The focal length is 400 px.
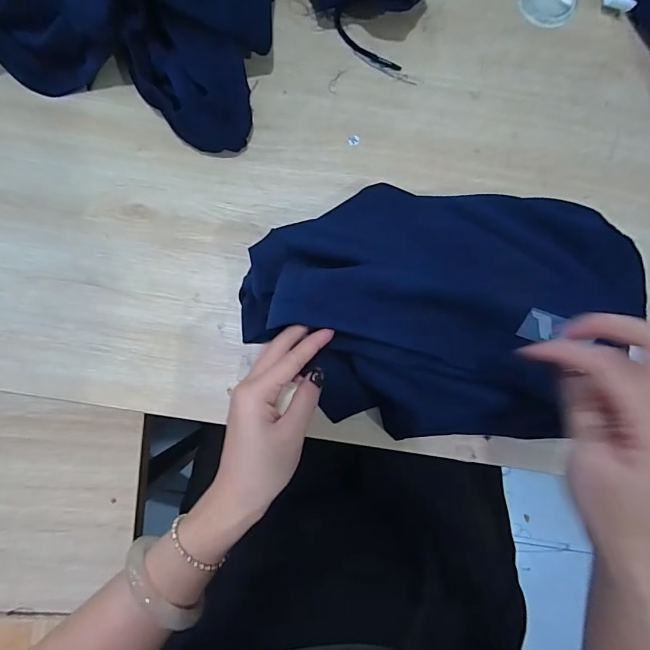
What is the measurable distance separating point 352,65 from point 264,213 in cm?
18.7

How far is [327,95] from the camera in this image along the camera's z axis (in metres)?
0.413

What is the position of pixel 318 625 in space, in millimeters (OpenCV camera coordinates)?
(-7, 254, 352)

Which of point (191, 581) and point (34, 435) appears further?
point (34, 435)

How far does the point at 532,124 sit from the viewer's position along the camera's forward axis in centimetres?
42.1

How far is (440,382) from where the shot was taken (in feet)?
1.125

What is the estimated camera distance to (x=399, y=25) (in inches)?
16.70

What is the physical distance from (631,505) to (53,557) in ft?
1.588

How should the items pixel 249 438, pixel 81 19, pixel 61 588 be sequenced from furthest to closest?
pixel 61 588
pixel 81 19
pixel 249 438

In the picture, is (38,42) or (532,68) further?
(532,68)

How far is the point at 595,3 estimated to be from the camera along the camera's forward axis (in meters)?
0.434

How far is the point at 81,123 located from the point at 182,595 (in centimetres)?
43.8

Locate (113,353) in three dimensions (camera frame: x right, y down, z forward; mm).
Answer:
(-202, 27, 376)

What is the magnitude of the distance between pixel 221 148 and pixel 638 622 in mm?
470

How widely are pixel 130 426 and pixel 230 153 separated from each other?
0.297 m

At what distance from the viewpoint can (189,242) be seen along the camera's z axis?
39.2 centimetres

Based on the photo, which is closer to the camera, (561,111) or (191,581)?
(191,581)

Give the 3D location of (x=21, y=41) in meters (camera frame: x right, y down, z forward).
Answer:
(-0.290, -0.271, 0.362)

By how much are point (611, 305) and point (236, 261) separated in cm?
33.7

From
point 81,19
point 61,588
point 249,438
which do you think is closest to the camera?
point 249,438

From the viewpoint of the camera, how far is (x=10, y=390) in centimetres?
36.8

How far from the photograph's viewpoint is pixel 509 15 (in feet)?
1.407

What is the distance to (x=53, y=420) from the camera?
15.82 inches
